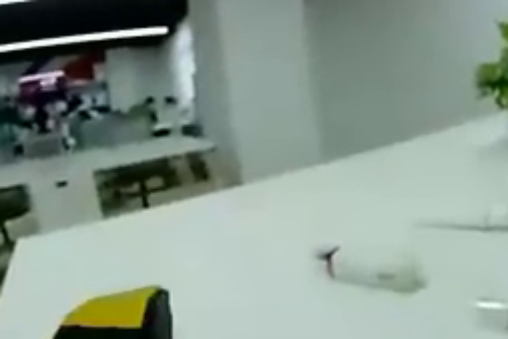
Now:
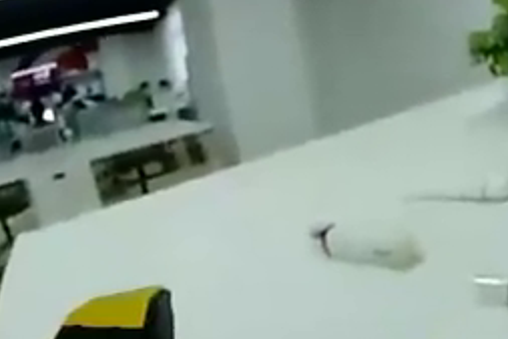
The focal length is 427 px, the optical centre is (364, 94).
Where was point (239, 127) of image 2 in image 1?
[244, 147]
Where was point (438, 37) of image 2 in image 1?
[446, 67]
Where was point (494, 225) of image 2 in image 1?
[496, 253]
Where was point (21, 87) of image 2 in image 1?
[27, 92]
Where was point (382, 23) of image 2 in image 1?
[390, 50]
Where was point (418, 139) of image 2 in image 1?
[423, 167]
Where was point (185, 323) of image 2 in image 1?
[189, 336]
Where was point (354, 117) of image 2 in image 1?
[358, 143]
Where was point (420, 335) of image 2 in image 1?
out of view
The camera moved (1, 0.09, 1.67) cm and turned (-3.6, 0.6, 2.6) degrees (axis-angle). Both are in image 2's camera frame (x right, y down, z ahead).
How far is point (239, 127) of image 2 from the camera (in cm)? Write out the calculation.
Match in image 1: (244, 147)
Lens distortion: small
With the camera's turn undone = (244, 147) rotated by (3.6, -0.6, -2.6) degrees = (242, 126)
Disparity in x = 242 - 239 = 3 px, too small to triangulate
Depth by eye ≈ 272.7 cm
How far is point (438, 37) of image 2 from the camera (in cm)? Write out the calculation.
Match in image 1: (446, 67)
Lens distortion: small
With the camera's turn undone = (446, 67) rotated by (3.6, -0.6, -2.6) degrees = (440, 36)
Disparity in x = 440 - 438 = 2 px, too small to triangulate
Depth by eye ≈ 302.2 cm
